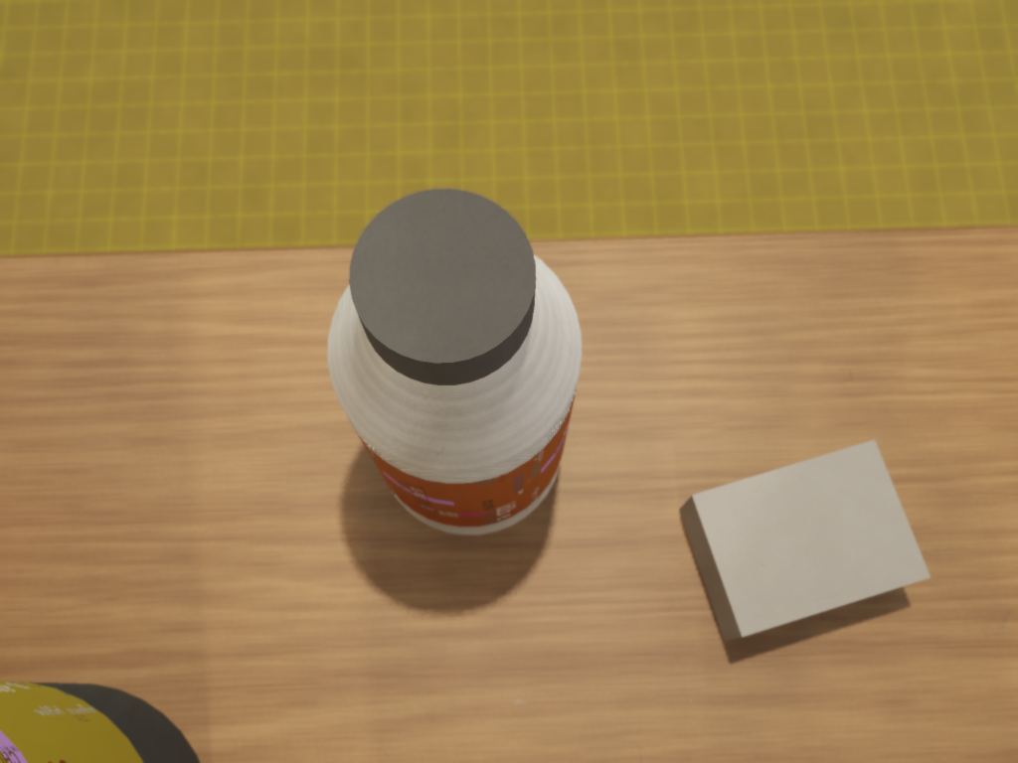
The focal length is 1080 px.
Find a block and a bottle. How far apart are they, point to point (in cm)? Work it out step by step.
Block: pixel (801, 539), depth: about 26.3 cm
Bottle: pixel (456, 360), depth: about 16.9 cm
Difference across the image: about 9.0 cm
Depth difference = 26.3 - 16.9 = 9.4 cm
Total distance = sqrt(difference across the image^2 + depth difference^2) = sqrt(9.0^2 + 9.4^2) = 13.0 cm
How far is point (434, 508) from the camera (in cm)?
24.8
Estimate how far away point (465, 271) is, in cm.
17.3
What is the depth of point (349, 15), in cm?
123.4
